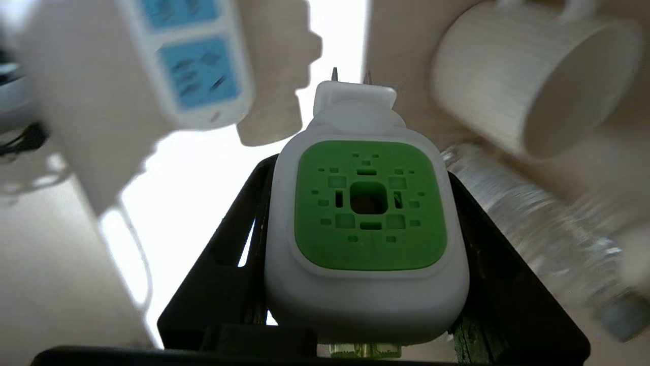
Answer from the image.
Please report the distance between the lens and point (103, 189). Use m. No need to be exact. 0.23 meters.
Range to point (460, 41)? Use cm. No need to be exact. 23 centimeters.
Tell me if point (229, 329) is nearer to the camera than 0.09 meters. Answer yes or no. Yes.
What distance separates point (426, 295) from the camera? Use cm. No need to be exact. 7 centimeters.
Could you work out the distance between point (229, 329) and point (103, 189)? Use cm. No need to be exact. 23 centimeters.
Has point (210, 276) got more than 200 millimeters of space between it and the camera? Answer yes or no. No.
